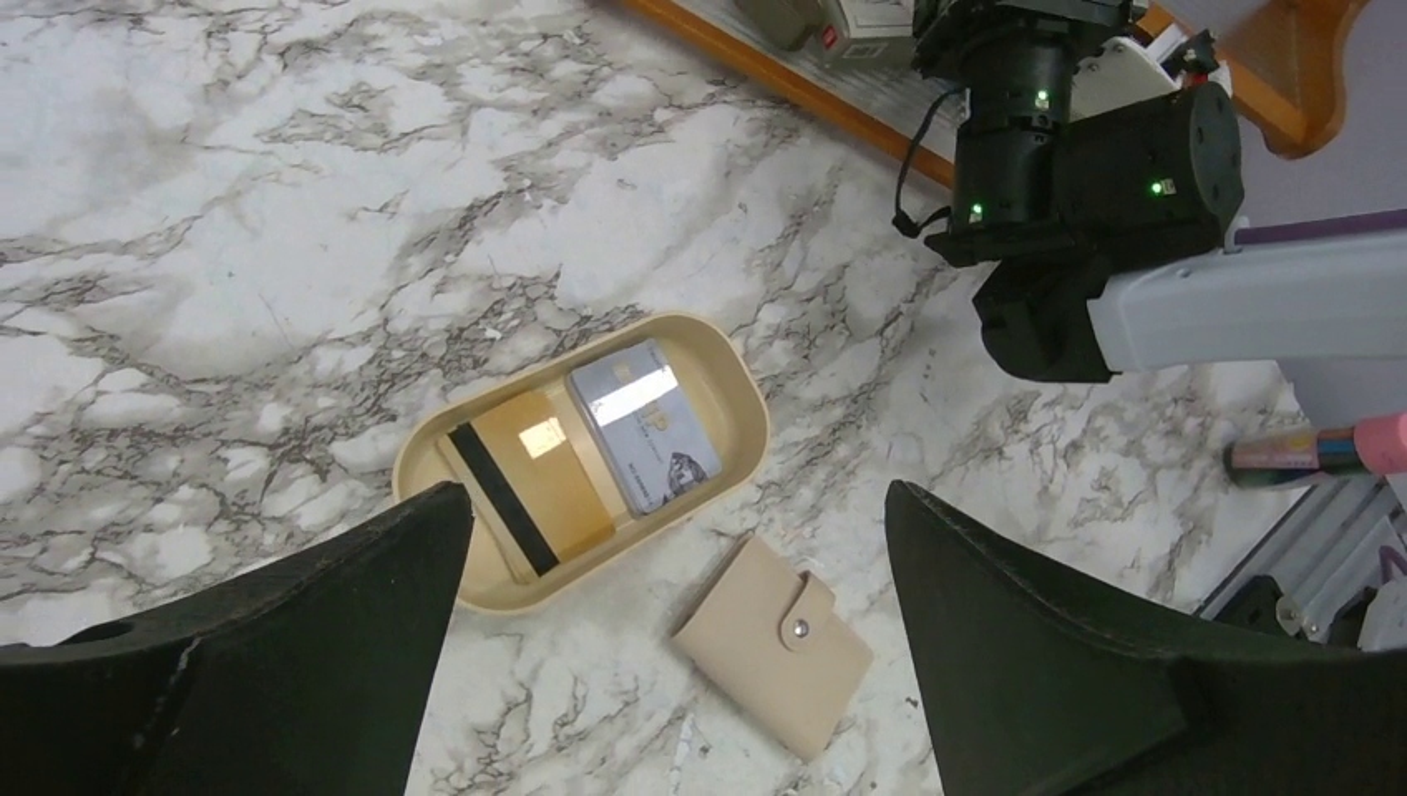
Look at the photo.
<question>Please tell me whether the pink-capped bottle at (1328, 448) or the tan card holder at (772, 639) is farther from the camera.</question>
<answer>The pink-capped bottle is further away.</answer>
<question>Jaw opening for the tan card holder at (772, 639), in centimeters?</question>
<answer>The tan card holder at (772, 639): about 10.5 cm.</answer>
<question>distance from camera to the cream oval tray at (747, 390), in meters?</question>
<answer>0.410 m from the camera.</answer>
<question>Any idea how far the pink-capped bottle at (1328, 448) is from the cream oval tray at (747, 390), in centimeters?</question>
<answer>46.4 cm or so.</answer>
